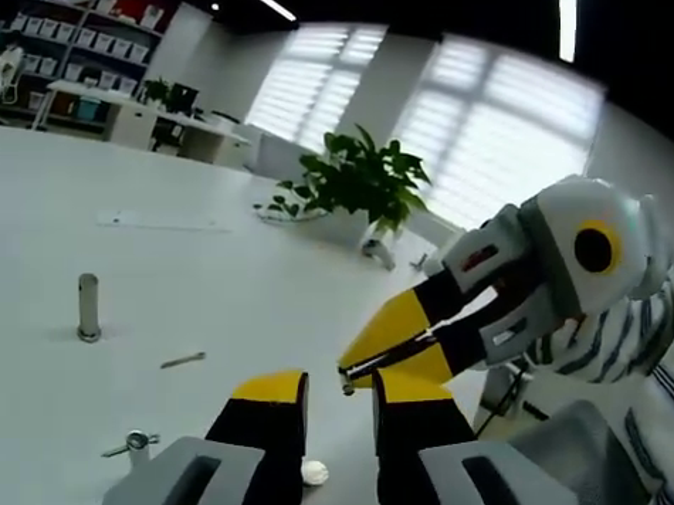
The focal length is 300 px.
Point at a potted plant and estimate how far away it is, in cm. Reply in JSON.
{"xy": [361, 183], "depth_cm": 87.9}
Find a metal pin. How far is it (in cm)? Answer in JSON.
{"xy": [90, 329], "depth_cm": 19.8}
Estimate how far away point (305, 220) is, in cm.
97.4
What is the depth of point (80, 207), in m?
0.37
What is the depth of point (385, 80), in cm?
275.3
